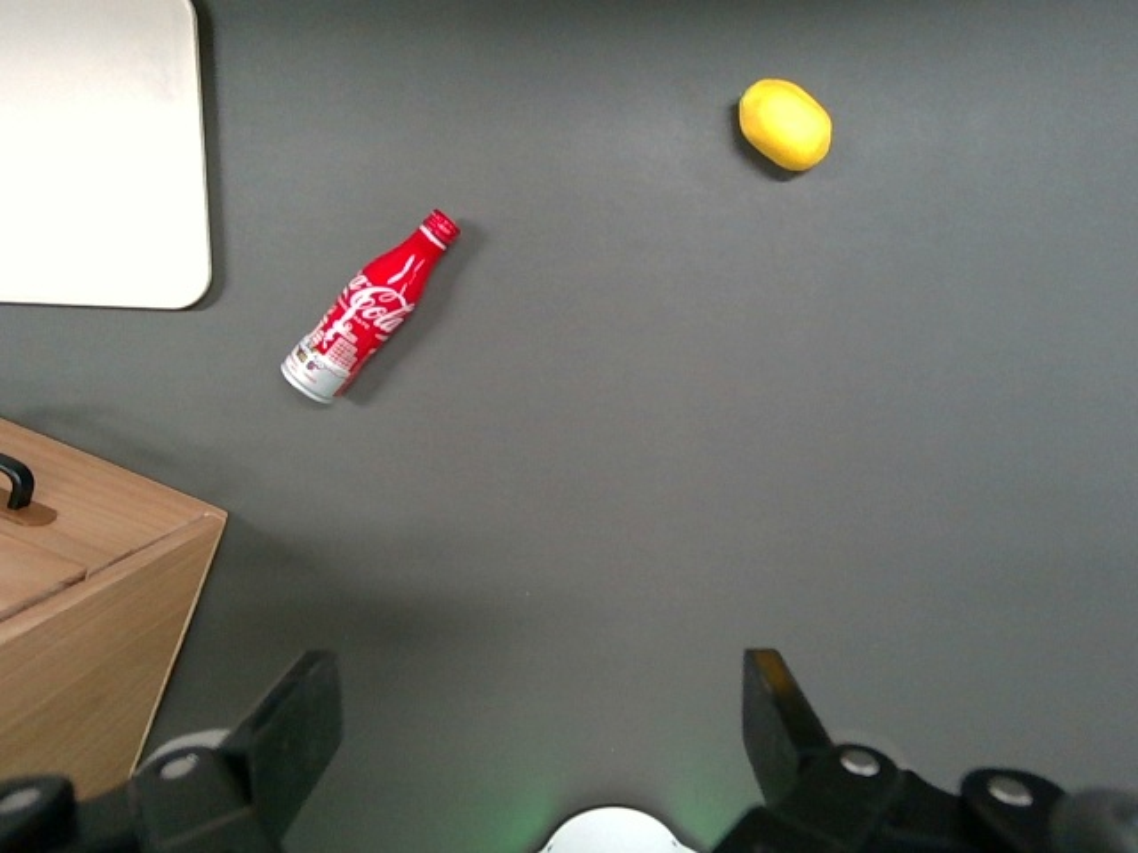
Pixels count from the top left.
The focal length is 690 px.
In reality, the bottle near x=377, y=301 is 5.2 cm wide.
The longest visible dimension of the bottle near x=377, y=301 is 19.0 cm.
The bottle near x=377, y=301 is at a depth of 55.6 cm.
